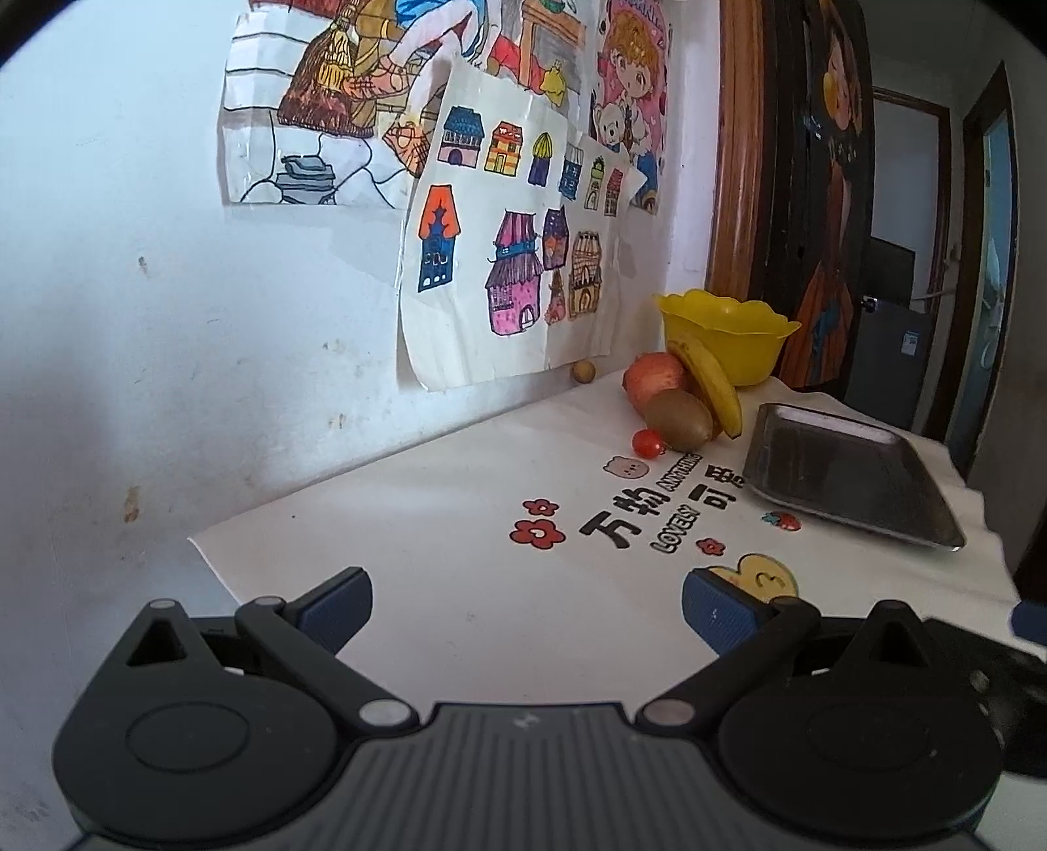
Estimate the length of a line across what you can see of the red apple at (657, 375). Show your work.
Real span ~ 6.1 cm
Edge pixels: (626, 394), (679, 362)
Span in pixels = sqrt((679 - 626)**2 + (394 - 362)**2) = 62 px
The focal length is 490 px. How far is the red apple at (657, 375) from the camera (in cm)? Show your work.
Depth = focal length * real span / span in pixels = 490 * 6.1 / 62 = 48.2 cm
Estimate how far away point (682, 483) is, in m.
0.36
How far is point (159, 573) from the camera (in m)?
0.21
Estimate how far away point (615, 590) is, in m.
0.23
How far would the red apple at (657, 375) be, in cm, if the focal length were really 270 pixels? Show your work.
Depth = focal length * real span / span in pixels = 270 * 6.1 / 62 = 26.6 cm
